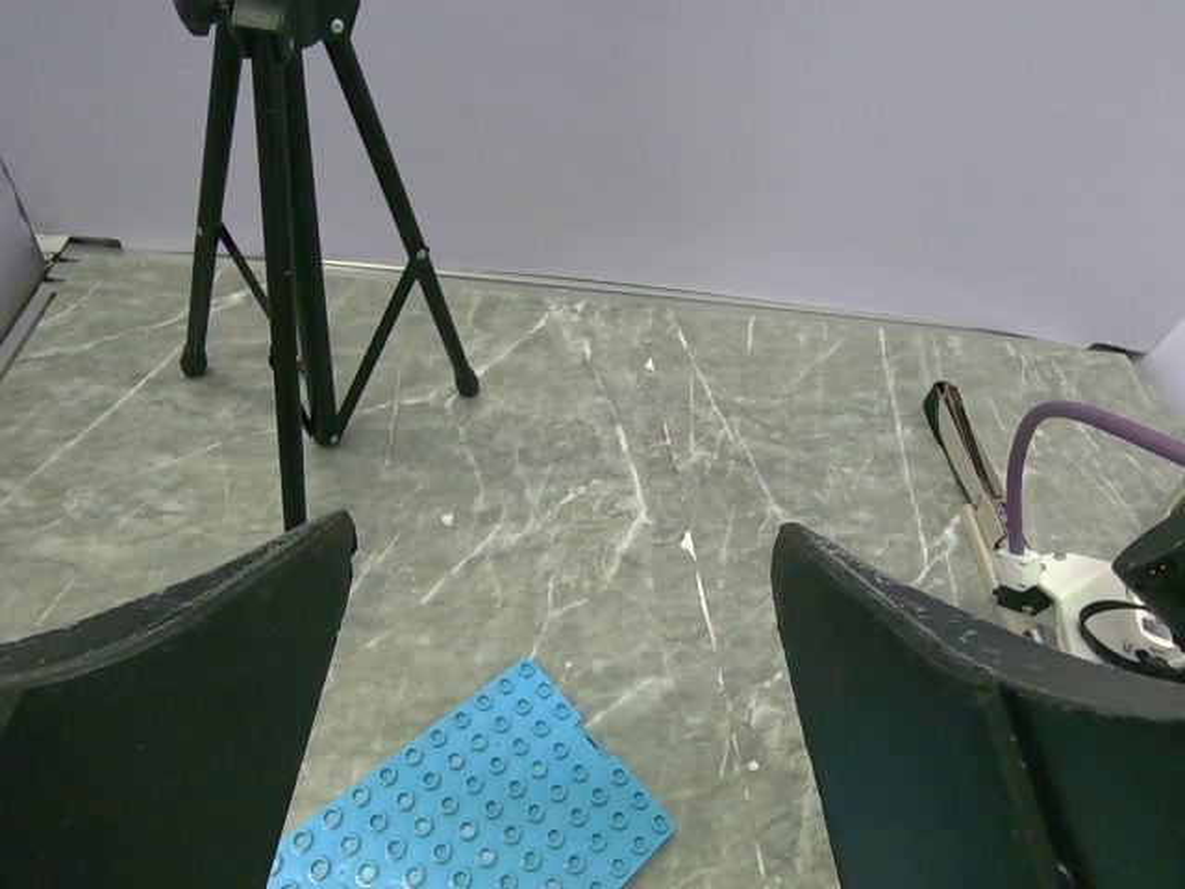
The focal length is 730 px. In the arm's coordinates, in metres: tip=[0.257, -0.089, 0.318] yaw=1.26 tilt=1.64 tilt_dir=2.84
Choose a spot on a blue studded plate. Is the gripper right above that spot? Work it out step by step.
Blue studded plate: at (504, 797)
Going straight down, the gripper lands: below the picture
Gap right in the picture: about 0.021 m
Gap up in the picture: about 0.040 m
Picture right, in the arm's axes = (cos(yaw), sin(yaw)) = (cos(1.26), sin(1.26)) = (0.306, 0.952)
Picture up, in the arm's axes = (-sin(yaw), cos(yaw)) = (-0.952, 0.306)
Move = gap right * picture right + gap up * picture up = 0.021 * (0.306, 0.952) + 0.040 * (-0.952, 0.306) = (-0.032, 0.032) m
New position = tip + move = (0.257, -0.089) + (-0.032, 0.032) = (0.225, -0.057) m
Distance to move = sqrt((-0.032)^2 + 0.032^2) = 0.045 m
Lined up (within 0.02 m)? 0.045 >= 0.02, so no
